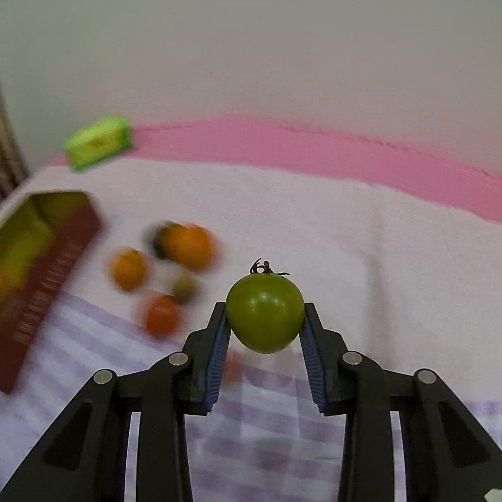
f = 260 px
Given a 5.5 cm finger opening, is the green tomato-like fruit near (264,303) too wide? (yes/no) -> No
quick one: does the small red tomato near (162,315) move right or left to get to the green tomato-like fruit near (264,303)? -> Right
hey, quick one: if someone slid the green tomato-like fruit near (264,303) over to the small red tomato near (162,315), would it be getting closer to the camera or farther from it? -> Farther
